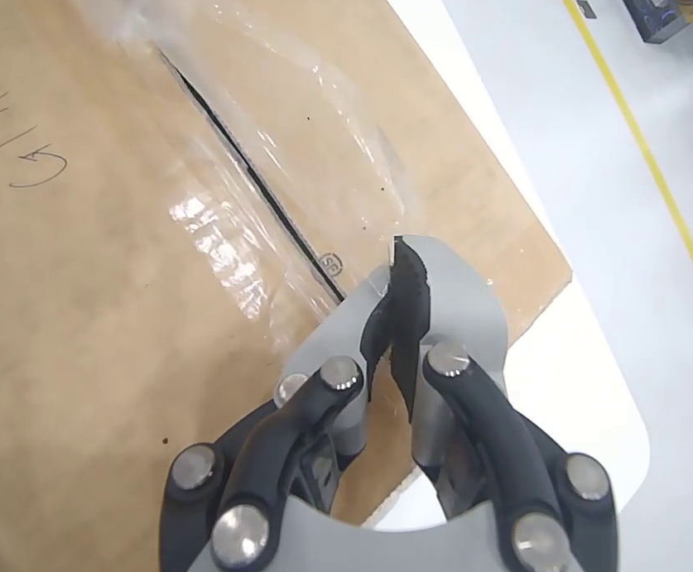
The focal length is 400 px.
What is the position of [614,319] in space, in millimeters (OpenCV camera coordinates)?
(1076, 144, 1487)

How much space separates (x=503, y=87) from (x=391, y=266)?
5.471 feet

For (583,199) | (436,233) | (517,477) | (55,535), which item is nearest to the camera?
(517,477)

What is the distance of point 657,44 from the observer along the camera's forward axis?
215.4cm

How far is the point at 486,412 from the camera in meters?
0.074

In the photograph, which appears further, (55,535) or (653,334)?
(653,334)

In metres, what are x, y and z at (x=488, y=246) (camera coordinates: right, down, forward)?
(0.067, -0.019, 0.188)

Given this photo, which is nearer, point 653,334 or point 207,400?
point 207,400

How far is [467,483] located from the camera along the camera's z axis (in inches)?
2.97

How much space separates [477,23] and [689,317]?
1.707m

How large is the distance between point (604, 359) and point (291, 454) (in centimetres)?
47.0

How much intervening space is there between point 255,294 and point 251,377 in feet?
0.094

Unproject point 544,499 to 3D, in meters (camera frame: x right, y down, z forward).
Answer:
(0.031, 0.034, 0.059)

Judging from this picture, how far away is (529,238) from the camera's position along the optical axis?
0.653ft

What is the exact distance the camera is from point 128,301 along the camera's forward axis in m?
0.132

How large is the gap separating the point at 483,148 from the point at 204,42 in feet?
0.454

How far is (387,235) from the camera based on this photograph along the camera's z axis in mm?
170

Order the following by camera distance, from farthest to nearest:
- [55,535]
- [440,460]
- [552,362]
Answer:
1. [552,362]
2. [55,535]
3. [440,460]

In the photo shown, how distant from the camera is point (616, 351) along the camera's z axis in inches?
57.58

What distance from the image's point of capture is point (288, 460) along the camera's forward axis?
7.2cm

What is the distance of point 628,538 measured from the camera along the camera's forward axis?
134.5cm

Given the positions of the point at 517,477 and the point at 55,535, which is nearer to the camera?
the point at 517,477

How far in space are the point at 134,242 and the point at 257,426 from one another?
0.291ft
